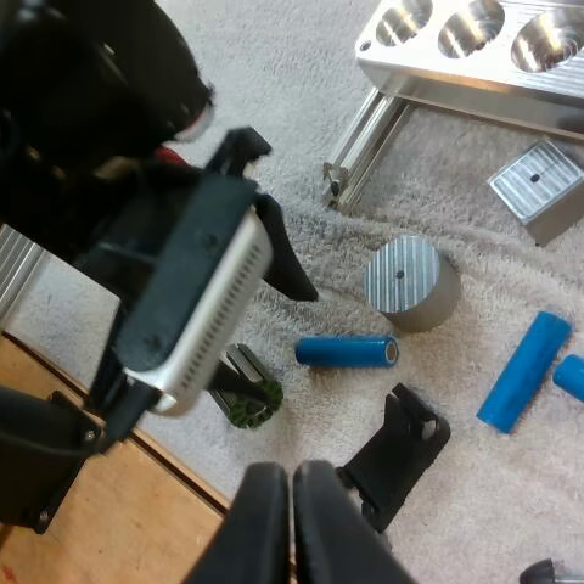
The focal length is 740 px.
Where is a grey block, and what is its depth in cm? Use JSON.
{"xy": [543, 187], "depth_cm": 39.6}
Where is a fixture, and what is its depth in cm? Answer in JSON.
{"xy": [488, 49], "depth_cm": 41.9}
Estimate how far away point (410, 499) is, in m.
0.404
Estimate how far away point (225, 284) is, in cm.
28.3
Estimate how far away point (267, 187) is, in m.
0.575
